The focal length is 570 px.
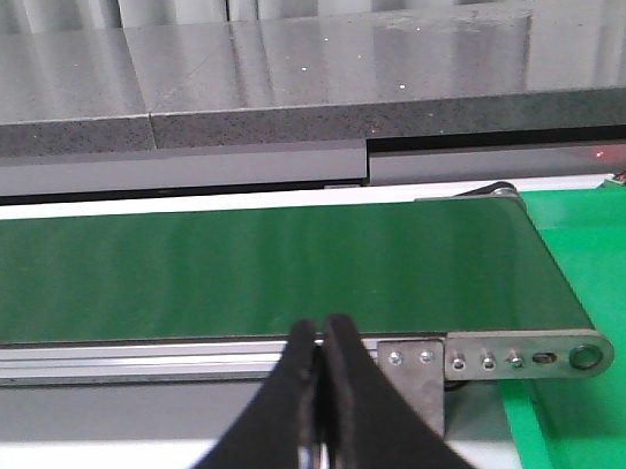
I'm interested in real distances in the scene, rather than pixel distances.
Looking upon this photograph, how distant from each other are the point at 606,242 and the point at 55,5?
44.08 inches

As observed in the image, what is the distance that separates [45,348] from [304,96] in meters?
0.382

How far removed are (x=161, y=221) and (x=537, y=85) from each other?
393mm

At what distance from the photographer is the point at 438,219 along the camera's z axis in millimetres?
392

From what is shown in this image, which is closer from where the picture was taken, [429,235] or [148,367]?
[148,367]

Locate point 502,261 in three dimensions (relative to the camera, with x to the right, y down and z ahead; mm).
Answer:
(113, 16, 341)

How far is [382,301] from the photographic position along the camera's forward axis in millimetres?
317

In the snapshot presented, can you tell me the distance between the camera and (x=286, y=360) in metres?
0.095

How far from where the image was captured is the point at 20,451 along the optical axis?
33.7 centimetres

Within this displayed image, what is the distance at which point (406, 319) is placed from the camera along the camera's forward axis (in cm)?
30.1

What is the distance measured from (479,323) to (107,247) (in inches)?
9.85

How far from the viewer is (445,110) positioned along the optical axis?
21.92 inches

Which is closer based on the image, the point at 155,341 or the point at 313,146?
the point at 155,341

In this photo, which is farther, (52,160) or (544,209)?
(52,160)

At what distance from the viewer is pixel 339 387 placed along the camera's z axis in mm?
87

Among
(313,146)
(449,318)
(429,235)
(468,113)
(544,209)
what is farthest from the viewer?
(313,146)

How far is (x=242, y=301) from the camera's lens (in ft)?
1.075

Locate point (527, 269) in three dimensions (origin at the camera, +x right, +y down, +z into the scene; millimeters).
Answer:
(124, 20, 332)

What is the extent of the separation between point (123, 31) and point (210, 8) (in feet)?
0.570

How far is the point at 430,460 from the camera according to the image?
6.8 cm

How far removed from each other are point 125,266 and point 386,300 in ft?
0.562

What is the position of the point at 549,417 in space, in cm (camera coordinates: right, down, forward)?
(13.1, 10.1, 32.2)

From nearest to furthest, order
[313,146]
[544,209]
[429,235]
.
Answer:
[429,235]
[544,209]
[313,146]
